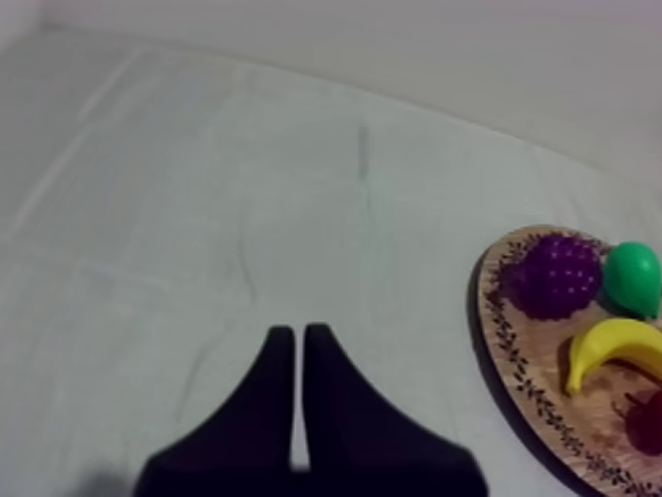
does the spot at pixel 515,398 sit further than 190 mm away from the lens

Yep.

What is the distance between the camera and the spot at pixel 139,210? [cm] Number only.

39.3

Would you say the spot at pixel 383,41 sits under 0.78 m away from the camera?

Yep.

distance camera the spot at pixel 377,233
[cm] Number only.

44.7

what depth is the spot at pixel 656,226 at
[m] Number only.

0.642

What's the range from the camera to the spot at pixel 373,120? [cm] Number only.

59.0

